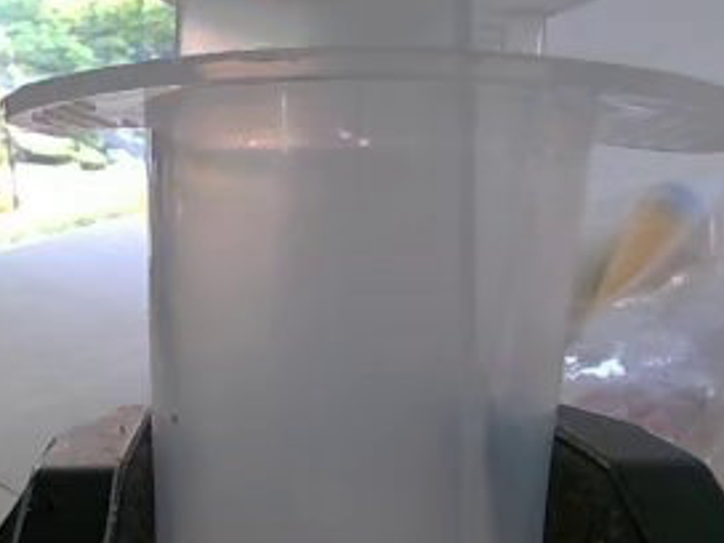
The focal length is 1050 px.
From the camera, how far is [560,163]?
0.273 feet

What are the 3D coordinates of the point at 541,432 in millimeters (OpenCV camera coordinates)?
(14, 13, 85)

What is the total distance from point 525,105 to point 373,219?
0.014 metres

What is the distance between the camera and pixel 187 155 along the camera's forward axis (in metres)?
0.080

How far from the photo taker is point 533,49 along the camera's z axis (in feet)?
0.287

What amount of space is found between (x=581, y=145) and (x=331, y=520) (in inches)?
1.34

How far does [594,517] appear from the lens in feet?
0.256

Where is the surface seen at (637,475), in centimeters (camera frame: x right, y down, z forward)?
(1.9, 1.5, 7.8)

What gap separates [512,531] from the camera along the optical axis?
8.3 cm

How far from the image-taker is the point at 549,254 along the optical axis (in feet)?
0.275

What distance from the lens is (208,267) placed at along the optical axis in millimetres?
80

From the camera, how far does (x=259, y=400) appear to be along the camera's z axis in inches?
3.11

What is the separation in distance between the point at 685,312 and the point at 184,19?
0.355 m

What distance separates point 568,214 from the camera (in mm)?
86

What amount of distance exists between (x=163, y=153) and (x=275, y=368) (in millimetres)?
19

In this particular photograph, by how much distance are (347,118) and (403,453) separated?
24mm

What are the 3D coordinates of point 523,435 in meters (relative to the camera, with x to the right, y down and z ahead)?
(0.012, 0.013, 0.083)
